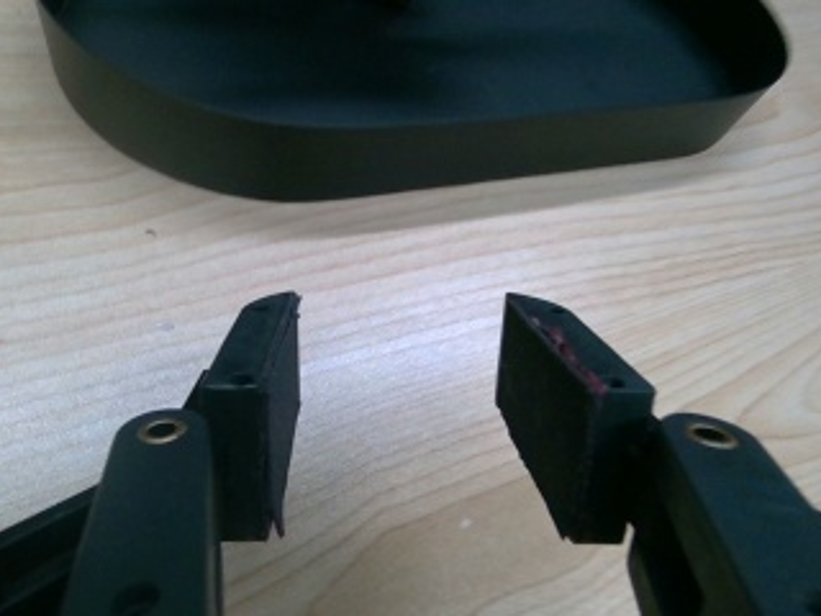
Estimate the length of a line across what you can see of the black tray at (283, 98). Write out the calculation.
Real size ~ 23.7 cm
Opposite edges: (70, 100), (755, 100)
Size in pixels = 755 - 70 = 685 px
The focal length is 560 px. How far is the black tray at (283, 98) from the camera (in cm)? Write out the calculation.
Distance = focal length * real size / size in pixels = 560 * 23.7 / 685 = 19.4 cm
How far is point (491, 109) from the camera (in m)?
0.212
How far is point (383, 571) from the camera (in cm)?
11.9
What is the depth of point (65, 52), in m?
0.153
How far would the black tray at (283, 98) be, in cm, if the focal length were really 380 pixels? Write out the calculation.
Distance = focal length * real size / size in pixels = 380 * 23.7 / 685 = 13.1 cm
